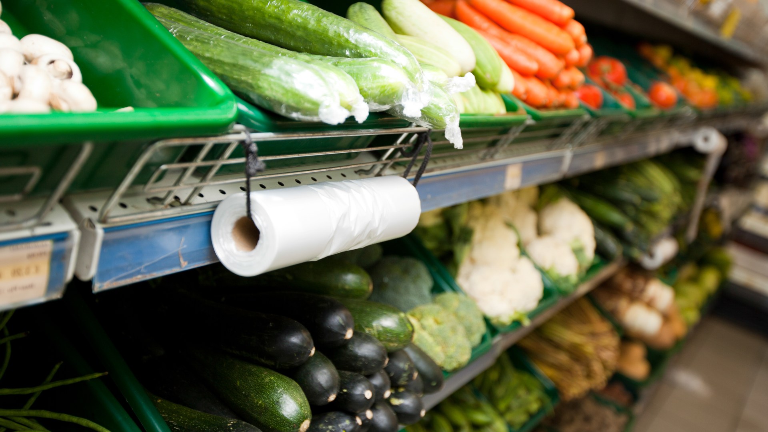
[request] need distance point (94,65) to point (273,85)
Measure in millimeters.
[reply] About 214 millimeters
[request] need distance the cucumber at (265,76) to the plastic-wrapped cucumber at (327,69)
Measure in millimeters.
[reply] About 65 millimeters
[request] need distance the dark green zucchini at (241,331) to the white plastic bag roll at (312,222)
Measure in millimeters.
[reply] About 292 millimeters
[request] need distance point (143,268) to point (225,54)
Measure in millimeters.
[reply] About 241 millimeters
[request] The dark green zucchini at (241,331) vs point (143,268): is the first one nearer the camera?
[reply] No
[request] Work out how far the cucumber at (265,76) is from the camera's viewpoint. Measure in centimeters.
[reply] About 68.2 centimeters
